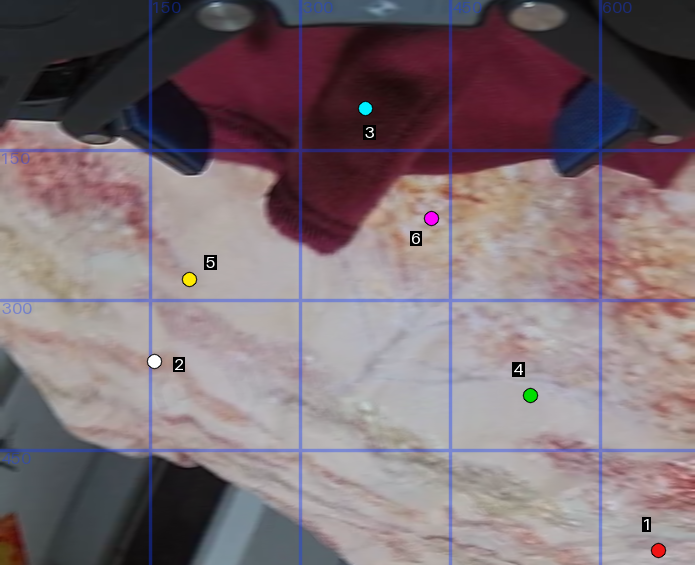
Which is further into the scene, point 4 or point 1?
Point 1 lies farther out.

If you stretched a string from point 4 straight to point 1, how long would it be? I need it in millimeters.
I'd say 382 mm.

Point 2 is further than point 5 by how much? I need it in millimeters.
About 235 mm further away.

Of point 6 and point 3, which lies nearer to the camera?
The nearer one is point 3.

